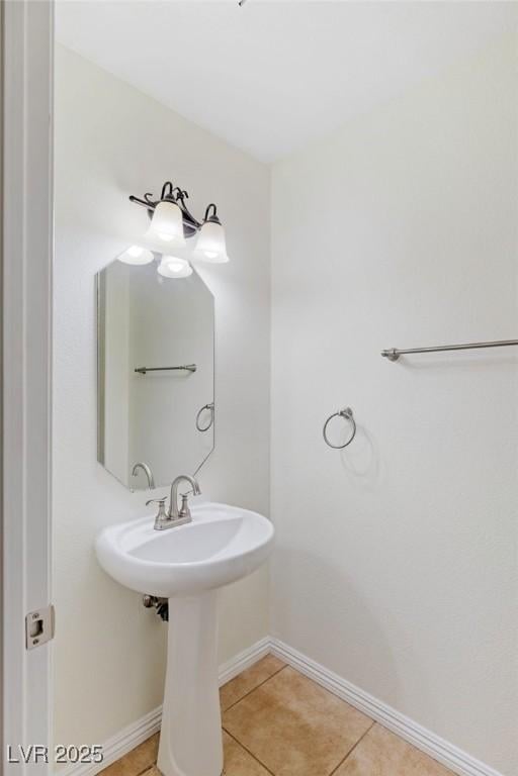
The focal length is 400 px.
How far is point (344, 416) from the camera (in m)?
1.700
